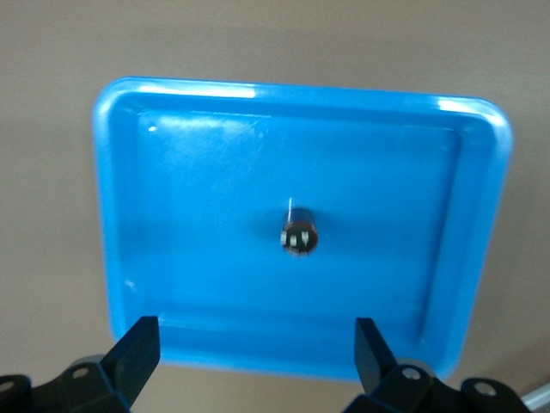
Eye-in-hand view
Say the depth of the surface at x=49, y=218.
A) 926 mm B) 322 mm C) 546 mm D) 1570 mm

B)

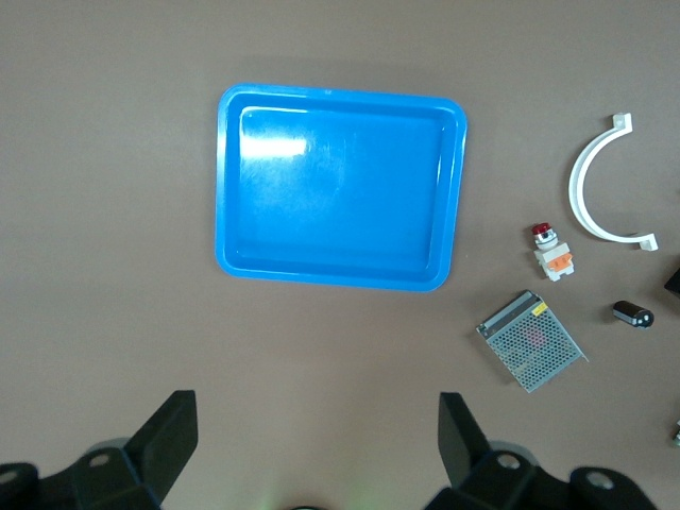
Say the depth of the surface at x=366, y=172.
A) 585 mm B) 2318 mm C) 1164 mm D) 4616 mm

A)

